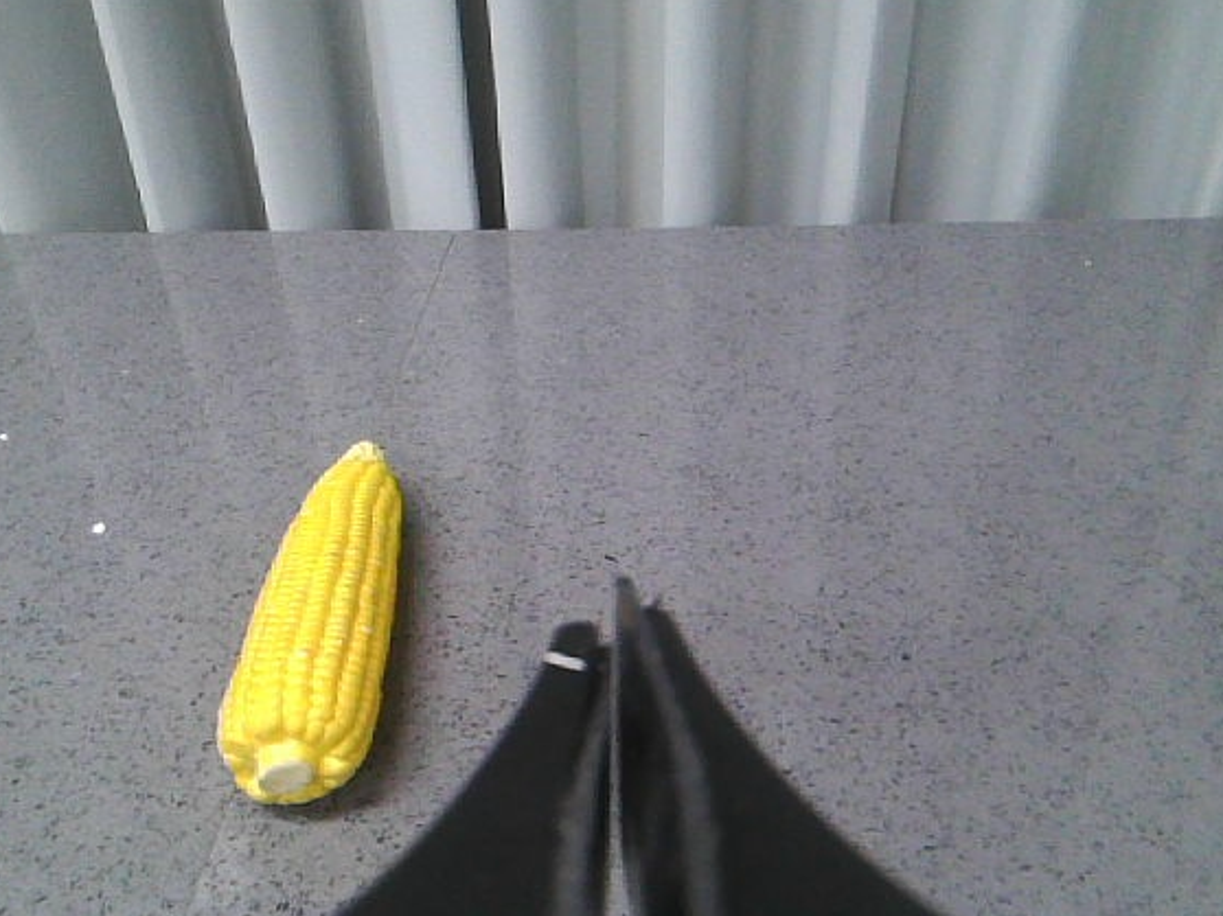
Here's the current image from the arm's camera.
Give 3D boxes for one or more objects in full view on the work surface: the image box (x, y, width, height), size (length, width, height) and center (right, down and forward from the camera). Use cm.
1. yellow corn cob: [219, 443, 182, 361], [16.2, 4.5, 4.6], [-10.2, 5.6, 40.8] cm

